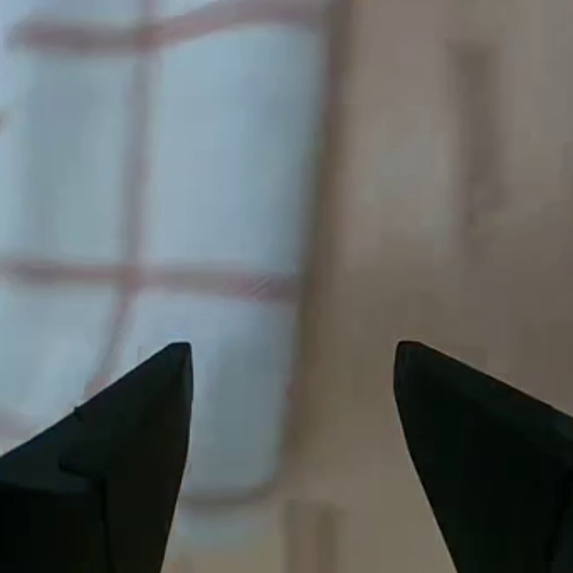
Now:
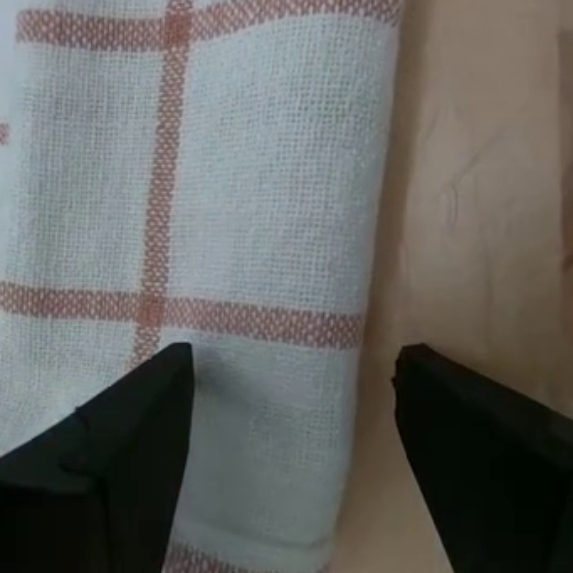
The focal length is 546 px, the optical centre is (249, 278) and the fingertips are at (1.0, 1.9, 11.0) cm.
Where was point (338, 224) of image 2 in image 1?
[282, 201]
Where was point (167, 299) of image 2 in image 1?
[144, 267]
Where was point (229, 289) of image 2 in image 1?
[195, 257]
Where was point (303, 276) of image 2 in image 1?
[255, 244]
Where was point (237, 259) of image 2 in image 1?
[201, 231]
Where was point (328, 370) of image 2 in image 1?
[276, 322]
